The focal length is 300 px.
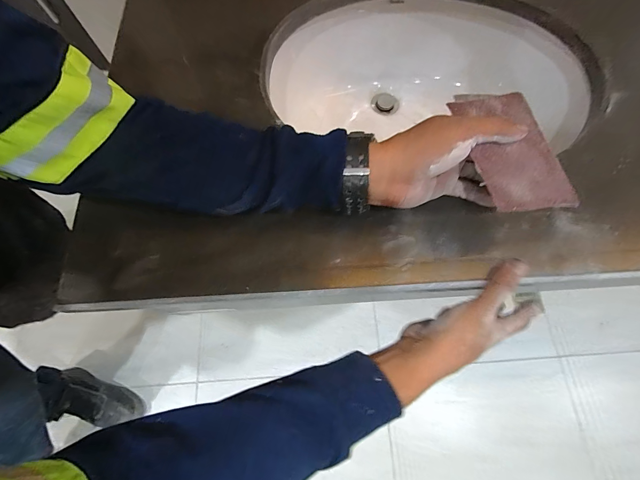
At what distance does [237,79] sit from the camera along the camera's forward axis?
38.4 centimetres

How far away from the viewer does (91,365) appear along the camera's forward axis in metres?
1.01

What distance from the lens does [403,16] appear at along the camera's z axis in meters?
0.52

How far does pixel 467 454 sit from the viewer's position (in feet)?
3.02

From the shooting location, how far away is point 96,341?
1.05 meters

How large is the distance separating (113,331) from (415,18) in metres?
1.25

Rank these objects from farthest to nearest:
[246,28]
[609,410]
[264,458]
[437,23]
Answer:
[609,410]
[437,23]
[246,28]
[264,458]

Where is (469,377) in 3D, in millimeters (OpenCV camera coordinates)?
(501, 459, 1017)

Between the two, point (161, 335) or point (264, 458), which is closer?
point (264, 458)

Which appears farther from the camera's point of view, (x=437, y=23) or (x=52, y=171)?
(x=437, y=23)

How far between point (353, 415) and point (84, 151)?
0.30 metres

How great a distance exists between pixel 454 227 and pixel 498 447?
0.97 meters

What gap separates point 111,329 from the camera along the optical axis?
1067 millimetres

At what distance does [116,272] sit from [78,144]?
120mm

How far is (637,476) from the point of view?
883 mm

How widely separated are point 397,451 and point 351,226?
0.94 metres

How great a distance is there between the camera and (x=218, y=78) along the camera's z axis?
0.39 meters

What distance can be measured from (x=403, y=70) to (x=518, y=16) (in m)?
0.20

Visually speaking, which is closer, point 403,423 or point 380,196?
point 380,196

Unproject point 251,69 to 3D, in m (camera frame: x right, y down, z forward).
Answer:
(-0.086, -0.215, 0.383)

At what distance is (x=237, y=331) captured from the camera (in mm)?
1037

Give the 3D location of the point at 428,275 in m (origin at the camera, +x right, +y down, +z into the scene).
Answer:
(0.105, 0.034, 0.294)

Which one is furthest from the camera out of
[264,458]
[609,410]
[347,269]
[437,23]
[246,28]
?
[609,410]
